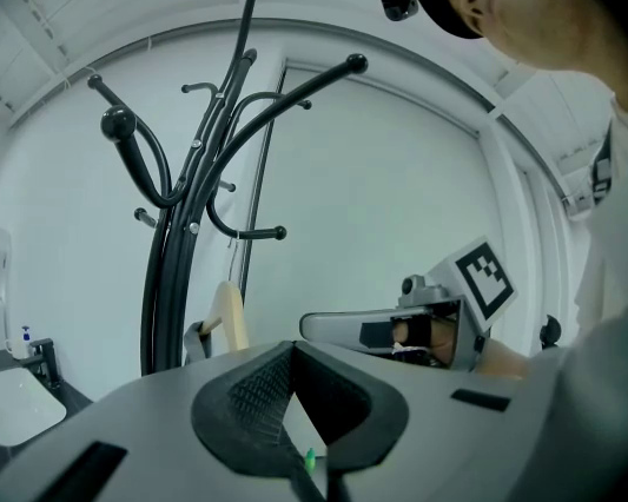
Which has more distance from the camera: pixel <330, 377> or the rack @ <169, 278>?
The rack @ <169, 278>.
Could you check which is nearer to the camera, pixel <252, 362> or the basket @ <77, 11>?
Basket not visible.
